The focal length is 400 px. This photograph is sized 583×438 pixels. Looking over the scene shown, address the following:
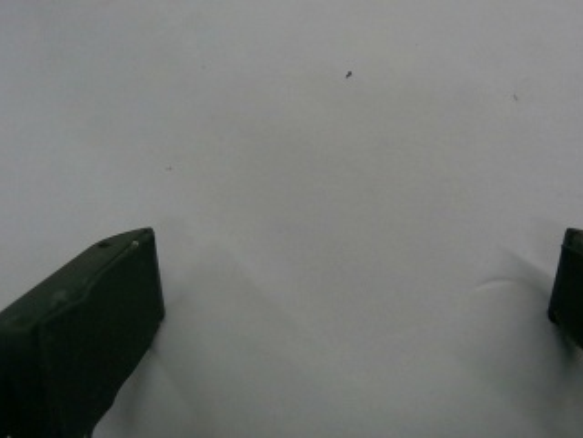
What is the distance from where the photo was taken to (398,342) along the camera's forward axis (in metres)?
0.091

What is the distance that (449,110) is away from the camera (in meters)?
0.119

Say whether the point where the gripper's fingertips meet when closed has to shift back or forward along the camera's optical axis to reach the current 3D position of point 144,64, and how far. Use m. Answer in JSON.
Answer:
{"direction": "forward", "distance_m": 0.024}

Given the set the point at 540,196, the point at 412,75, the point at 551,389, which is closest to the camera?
the point at 551,389

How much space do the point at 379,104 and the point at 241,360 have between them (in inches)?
3.30

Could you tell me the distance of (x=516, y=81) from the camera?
0.123 meters

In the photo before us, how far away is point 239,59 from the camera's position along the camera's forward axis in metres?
0.134

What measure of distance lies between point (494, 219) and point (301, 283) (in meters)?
0.054

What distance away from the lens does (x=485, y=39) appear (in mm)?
131

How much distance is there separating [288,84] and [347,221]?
52 millimetres

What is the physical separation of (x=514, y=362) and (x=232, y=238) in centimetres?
7.4

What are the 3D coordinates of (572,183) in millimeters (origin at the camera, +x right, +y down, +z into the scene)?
(79, -10, 105)

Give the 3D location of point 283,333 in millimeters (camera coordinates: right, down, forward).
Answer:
(-2, 27, 94)

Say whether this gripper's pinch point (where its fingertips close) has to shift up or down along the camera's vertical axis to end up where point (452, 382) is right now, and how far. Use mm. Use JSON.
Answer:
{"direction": "down", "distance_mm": 30}

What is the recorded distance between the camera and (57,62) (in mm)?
139

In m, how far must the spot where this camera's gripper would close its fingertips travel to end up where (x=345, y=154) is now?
0.025

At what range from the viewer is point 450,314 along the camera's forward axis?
0.303 ft

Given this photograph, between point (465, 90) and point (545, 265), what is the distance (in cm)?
6.0

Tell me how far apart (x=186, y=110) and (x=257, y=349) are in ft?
0.250

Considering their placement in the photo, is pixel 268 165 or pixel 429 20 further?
pixel 429 20

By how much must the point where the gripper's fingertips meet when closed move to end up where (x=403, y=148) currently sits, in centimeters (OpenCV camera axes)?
(1.6, -2.7, 0.3)

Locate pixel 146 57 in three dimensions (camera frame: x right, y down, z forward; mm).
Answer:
(-49, -55, 137)

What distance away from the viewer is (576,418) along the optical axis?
3.18 inches

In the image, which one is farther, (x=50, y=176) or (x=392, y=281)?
(x=50, y=176)

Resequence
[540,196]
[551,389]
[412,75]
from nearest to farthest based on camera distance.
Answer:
1. [551,389]
2. [540,196]
3. [412,75]

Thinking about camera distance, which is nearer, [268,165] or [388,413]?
[388,413]

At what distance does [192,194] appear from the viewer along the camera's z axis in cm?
11.2
